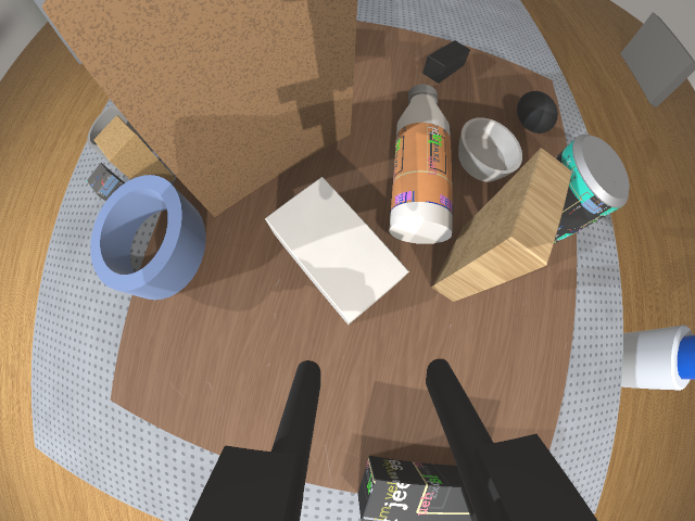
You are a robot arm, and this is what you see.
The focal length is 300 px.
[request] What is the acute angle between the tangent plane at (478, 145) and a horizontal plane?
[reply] 0°
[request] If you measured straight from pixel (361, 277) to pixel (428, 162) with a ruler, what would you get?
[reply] 10 centimeters
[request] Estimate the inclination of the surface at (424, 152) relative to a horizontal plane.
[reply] 12°
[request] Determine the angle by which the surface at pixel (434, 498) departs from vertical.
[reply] 90°
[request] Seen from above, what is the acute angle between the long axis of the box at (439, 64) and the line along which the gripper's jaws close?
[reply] 47°
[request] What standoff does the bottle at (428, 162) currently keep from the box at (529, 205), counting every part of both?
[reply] 1 centimeter
